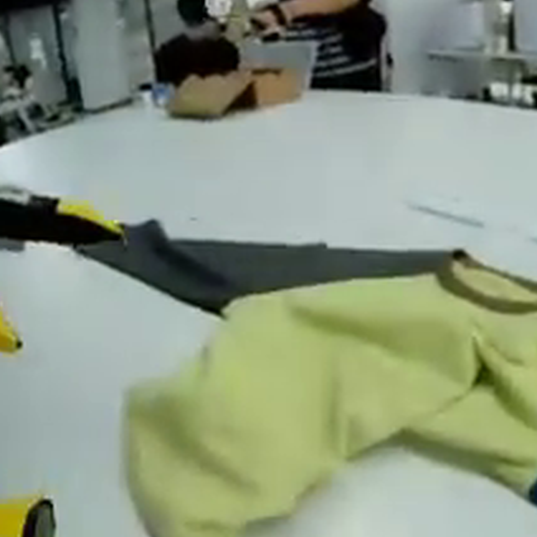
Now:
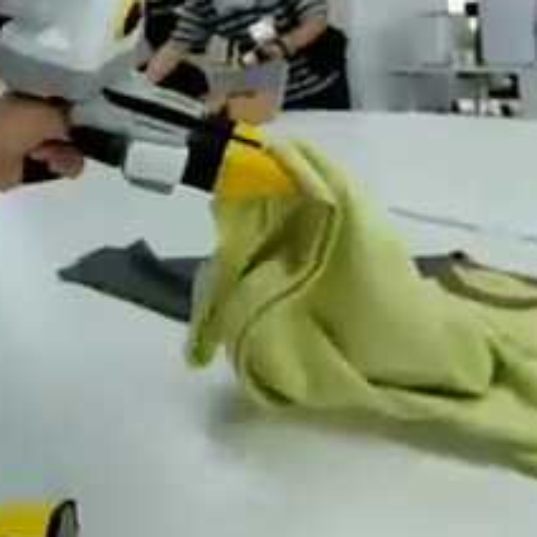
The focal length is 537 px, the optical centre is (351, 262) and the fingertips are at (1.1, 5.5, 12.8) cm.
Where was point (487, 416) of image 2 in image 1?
[463, 420]
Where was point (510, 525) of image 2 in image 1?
[479, 532]
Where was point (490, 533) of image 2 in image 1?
out of view
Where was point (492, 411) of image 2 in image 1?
[469, 415]
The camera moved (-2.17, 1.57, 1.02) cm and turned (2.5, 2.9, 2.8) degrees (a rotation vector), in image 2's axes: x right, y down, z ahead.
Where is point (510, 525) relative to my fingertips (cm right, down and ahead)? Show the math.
In image 1: (479, 532)
Lens distortion: too large to triangulate
Estimated depth ~ 21.4 cm
Right of the camera ~ 7.1 cm
Down from the camera ~ 11.9 cm
Offset = (right, down, depth) - fingertips = (7.1, 11.9, 21.4) - (1.1, 5.5, 12.8) = (6.0, 6.4, 8.6) cm
Between the fingers? no
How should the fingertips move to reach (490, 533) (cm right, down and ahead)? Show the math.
In image 1: out of view, so can't triangulate
Estimated depth ~ 21.2 cm
Right of the camera ~ 6.1 cm
Down from the camera ~ 12.1 cm
Offset = (right, down, depth) - fingertips = (6.1, 12.1, 21.2) - (1.1, 5.5, 12.8) = (5.0, 6.6, 8.4) cm
Between the fingers? no
